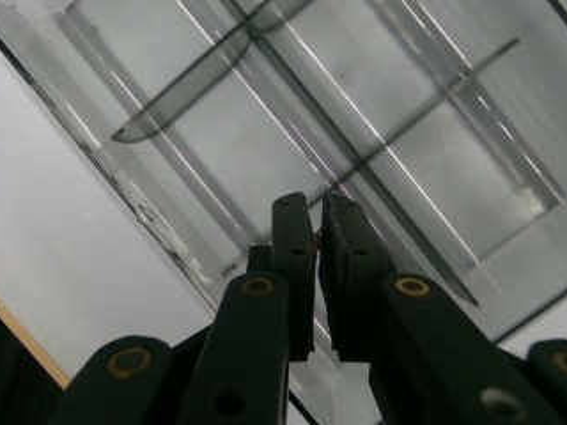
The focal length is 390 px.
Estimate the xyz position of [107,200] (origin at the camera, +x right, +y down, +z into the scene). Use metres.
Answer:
(-0.070, -0.005, 0.152)

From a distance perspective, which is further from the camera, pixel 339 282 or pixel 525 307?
pixel 525 307

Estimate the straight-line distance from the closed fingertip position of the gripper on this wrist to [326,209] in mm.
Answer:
23

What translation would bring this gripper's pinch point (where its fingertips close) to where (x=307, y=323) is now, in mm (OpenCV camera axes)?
(-4, 14, -40)

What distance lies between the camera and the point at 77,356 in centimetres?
16.0

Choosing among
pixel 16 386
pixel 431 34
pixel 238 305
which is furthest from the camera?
pixel 16 386

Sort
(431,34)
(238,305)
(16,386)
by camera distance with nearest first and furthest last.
1. (238,305)
2. (431,34)
3. (16,386)

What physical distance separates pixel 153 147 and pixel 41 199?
5.1 centimetres

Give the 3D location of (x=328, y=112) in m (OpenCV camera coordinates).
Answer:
(0.017, -0.037, 0.144)

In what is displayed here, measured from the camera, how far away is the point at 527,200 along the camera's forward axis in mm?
144

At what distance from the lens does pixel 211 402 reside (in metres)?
0.044

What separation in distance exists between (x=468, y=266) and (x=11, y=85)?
19.2cm

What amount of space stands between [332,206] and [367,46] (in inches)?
3.16

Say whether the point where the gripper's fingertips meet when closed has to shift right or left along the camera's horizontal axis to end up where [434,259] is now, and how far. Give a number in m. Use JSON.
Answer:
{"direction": "right", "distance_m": 0.050}

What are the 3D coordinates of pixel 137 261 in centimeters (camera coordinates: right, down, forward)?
(-5.9, 2.0, 15.4)

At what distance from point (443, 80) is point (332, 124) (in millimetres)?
43

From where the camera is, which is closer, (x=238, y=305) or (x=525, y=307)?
(x=238, y=305)

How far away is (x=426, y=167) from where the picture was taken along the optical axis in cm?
14.4

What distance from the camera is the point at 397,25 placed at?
139mm

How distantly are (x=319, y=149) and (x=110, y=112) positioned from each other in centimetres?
8.2

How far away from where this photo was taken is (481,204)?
0.475ft

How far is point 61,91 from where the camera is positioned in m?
0.148

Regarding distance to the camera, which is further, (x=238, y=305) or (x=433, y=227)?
(x=433, y=227)

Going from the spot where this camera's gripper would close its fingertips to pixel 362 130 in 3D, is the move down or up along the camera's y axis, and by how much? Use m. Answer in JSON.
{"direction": "up", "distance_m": 0.037}

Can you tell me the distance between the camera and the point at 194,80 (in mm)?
145

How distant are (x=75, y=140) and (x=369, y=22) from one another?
0.121 meters

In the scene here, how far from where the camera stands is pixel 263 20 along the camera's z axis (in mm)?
140
